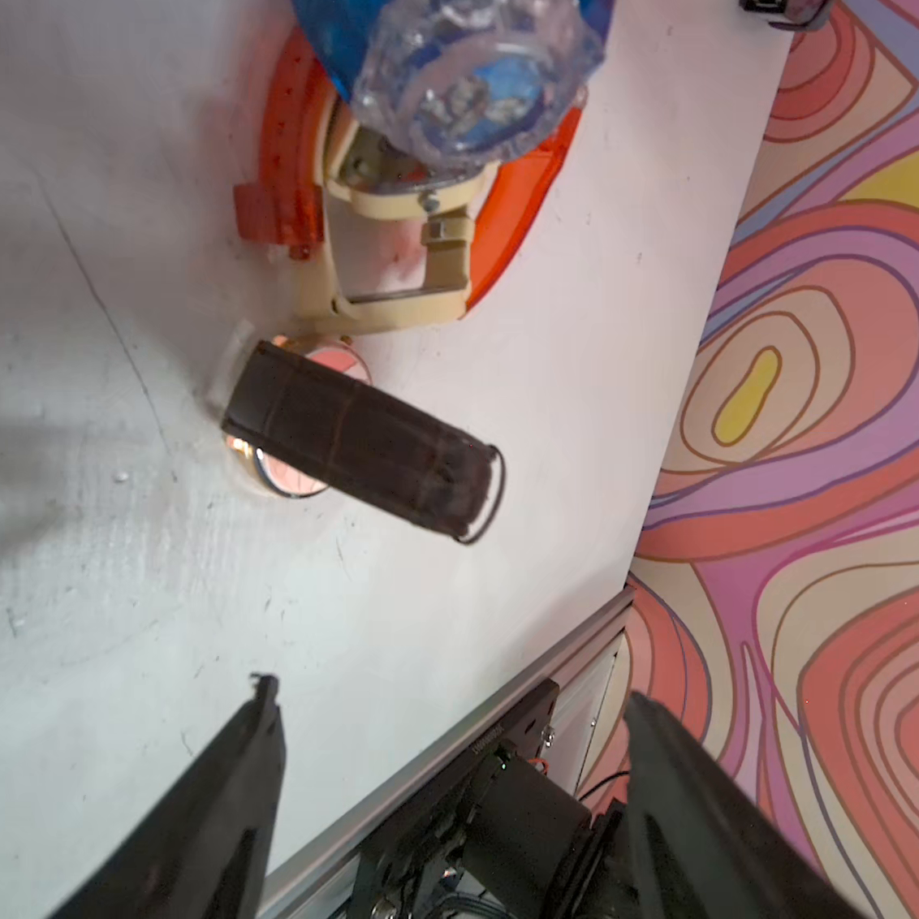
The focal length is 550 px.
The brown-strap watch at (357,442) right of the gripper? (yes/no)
No

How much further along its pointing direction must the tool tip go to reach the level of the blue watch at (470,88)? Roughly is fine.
Roughly 5 centimeters ahead of the tips.

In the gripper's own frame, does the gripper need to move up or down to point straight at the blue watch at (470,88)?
For pointing at the blue watch at (470,88), the required vertical shift in the tool frame is up.

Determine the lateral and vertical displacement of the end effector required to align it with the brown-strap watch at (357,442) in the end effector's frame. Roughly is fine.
The gripper should go 2 centimeters left and 4 centimeters up.

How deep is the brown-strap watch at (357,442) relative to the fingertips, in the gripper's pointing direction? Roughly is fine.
It's 2 centimeters.

